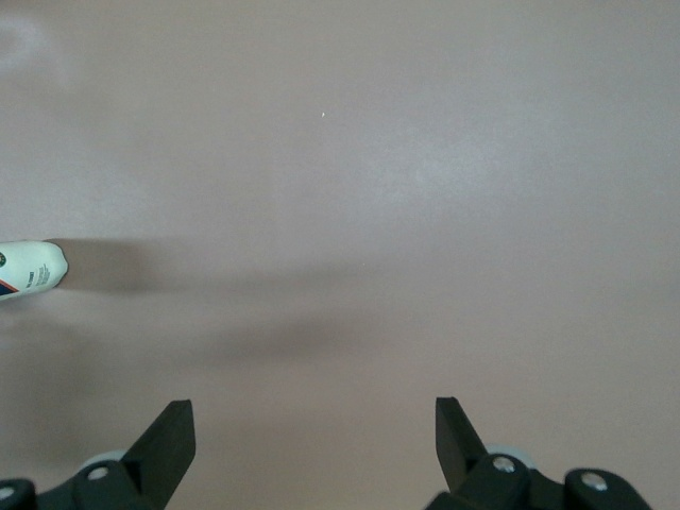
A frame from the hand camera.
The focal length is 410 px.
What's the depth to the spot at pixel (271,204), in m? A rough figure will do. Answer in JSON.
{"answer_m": 0.57}
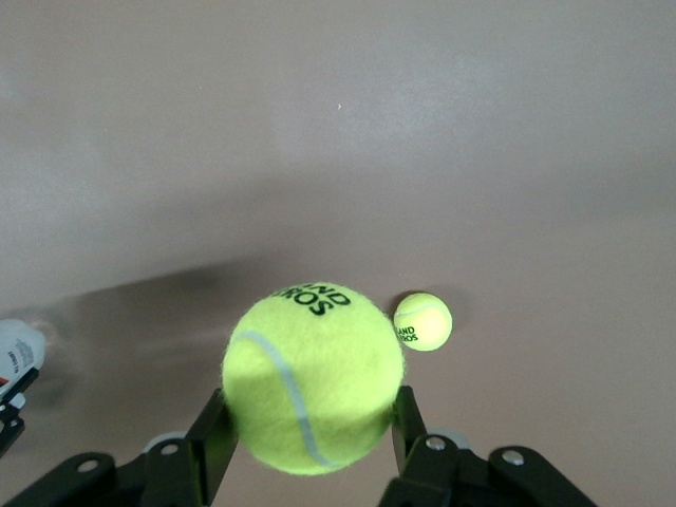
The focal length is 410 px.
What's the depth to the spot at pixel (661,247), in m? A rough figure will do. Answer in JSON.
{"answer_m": 0.50}
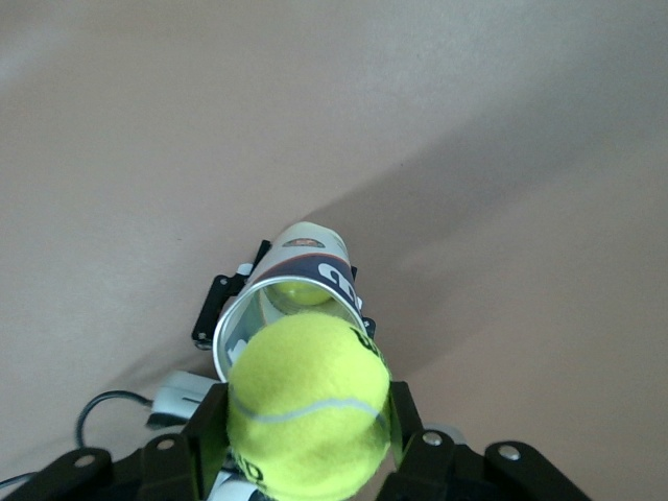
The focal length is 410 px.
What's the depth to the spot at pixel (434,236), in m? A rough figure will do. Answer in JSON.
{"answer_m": 0.39}
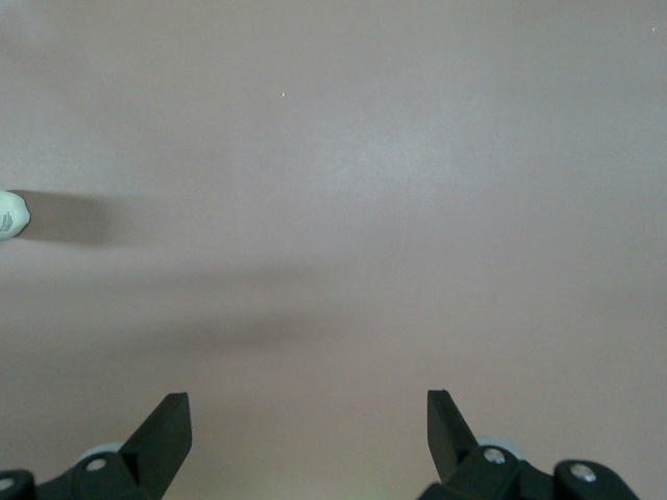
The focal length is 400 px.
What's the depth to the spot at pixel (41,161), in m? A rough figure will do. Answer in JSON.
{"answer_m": 0.60}
